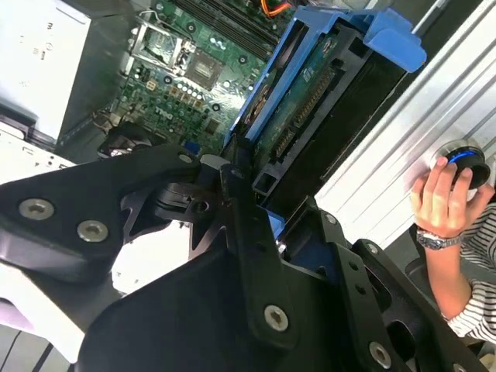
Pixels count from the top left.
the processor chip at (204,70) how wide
I'd estimate 0.040 meters.
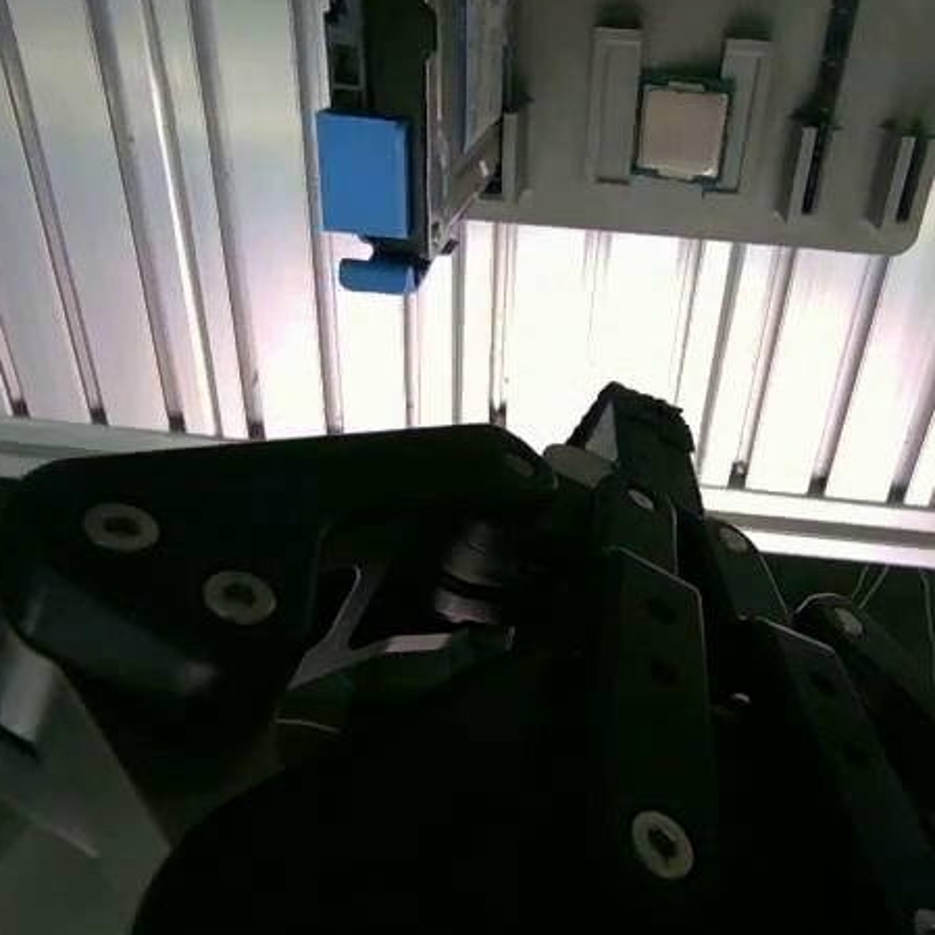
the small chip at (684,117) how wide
I'd estimate 0.032 meters.
